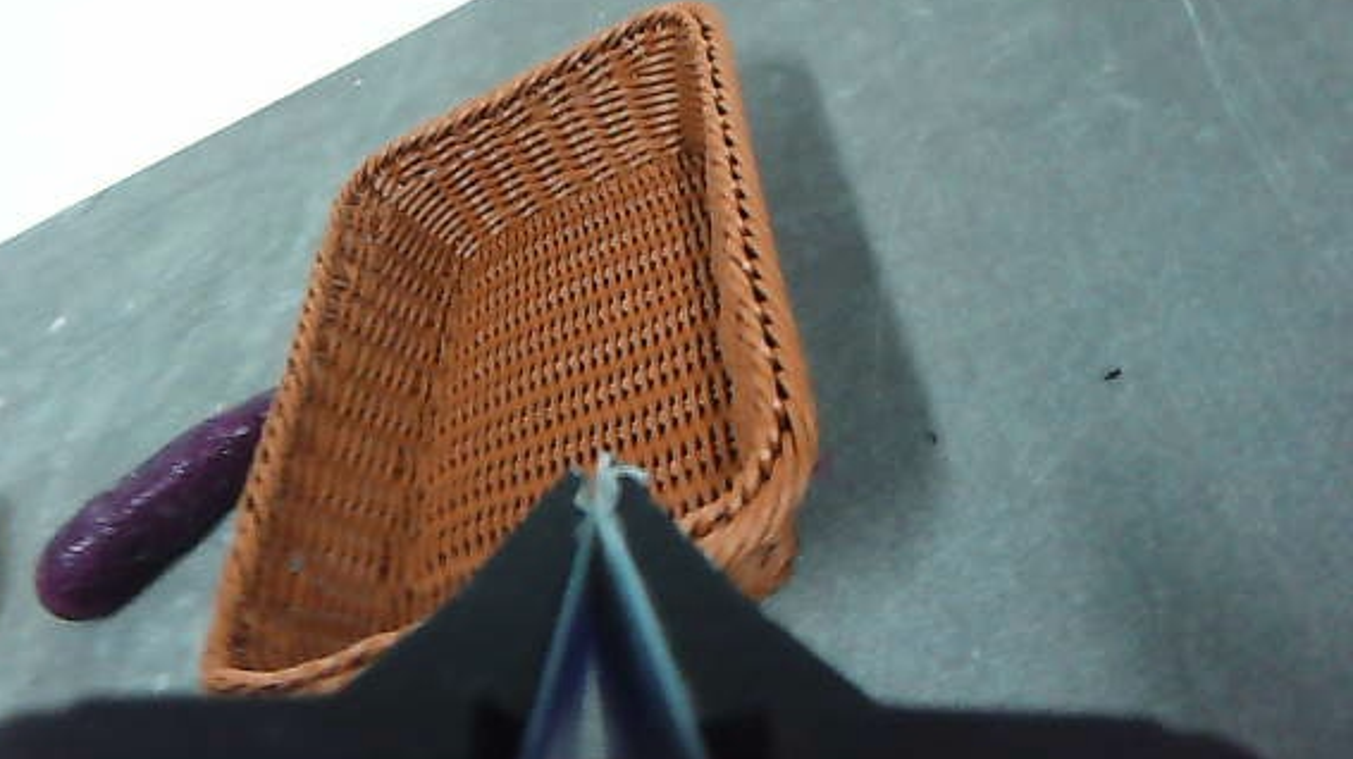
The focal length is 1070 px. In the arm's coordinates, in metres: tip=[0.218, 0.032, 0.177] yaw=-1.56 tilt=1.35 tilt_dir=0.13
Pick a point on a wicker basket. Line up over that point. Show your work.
Wicker basket: at (550, 287)
Going straight down, the gripper lands: below the picture
Gap right in the picture ~ -0.100 m
Gap up in the picture ~ 0.282 m
Picture right, in the arm's axes = (cos(yaw), sin(yaw)) = (cos(-1.56), sin(-1.56)) = (0.011, -1.000)
Picture up, in the arm's axes = (-sin(yaw), cos(yaw)) = (1.000, 0.011)
Move = gap right * picture right + gap up * picture up = -0.100 * (0.011, -1.000) + 0.282 * (1.000, 0.011) = (0.281, 0.103) m
New position = tip + move = (0.218, 0.032) + (0.281, 0.103) = (0.499, 0.135) m
Length of the move = sqrt(0.281**2 + 0.103**2) = 0.299 m
Lined up before moving (within 0.02 m)? 0.299 >= 0.02, so no
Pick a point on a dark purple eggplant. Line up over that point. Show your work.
Dark purple eggplant: at (130, 533)
Going straight down, the gripper lands: below the picture
Gap right in the picture ~ -0.290 m
Gap up in the picture ~ 0.218 m
Picture right, in the arm's axes = (cos(yaw), sin(yaw)) = (cos(-1.56), sin(-1.56)) = (0.011, -1.000)
Picture up, in the arm's axes = (-sin(yaw), cos(yaw)) = (1.000, 0.011)
Move = gap right * picture right + gap up * picture up = -0.290 * (0.011, -1.000) + 0.218 * (1.000, 0.011) = (0.215, 0.292) m
New position = tip + move = (0.218, 0.032) + (0.215, 0.292) = (0.433, 0.324) m
Length of the move = sqrt(0.215**2 + 0.292**2) = 0.363 m
Lined up before moving (within 0.02 m)? 0.363 >= 0.02, so no
